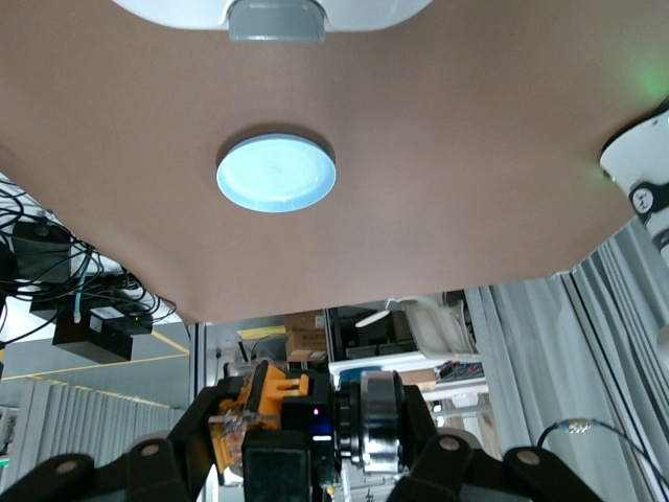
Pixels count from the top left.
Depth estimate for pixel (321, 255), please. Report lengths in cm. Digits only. 93
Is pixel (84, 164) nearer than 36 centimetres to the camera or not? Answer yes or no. no
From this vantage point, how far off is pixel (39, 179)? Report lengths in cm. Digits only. 59
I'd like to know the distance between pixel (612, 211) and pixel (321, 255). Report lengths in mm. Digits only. 675
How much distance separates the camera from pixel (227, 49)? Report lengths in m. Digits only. 0.45
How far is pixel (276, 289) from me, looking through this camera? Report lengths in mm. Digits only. 1078
